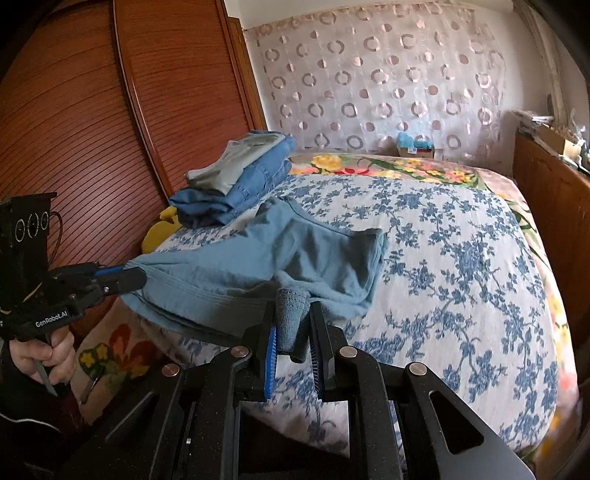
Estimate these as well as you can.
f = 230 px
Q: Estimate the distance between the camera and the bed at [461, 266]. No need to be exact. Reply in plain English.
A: Roughly 255mm.
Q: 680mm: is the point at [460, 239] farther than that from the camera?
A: No.
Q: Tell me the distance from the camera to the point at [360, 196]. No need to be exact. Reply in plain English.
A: Depth: 446mm.
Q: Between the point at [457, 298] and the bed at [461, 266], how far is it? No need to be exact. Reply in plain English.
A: I get 58mm.
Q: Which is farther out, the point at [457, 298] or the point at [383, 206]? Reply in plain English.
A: Farther: the point at [383, 206]
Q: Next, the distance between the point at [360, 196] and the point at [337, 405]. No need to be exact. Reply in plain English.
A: approx 377mm
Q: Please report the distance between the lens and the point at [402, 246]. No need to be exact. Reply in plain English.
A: 311mm or so.
